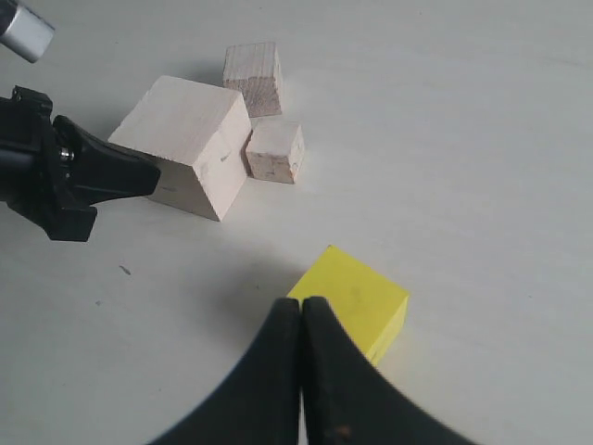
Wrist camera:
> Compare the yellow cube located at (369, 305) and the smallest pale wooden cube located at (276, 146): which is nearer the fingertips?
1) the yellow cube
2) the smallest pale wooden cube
1
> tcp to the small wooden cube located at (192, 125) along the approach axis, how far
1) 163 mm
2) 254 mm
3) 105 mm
2
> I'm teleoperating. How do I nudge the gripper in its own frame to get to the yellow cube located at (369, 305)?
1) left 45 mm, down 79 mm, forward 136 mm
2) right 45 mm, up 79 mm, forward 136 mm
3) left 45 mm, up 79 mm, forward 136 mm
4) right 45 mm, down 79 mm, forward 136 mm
4
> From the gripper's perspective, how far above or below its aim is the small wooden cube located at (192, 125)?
Up 7 mm
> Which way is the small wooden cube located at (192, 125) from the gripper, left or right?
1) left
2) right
1
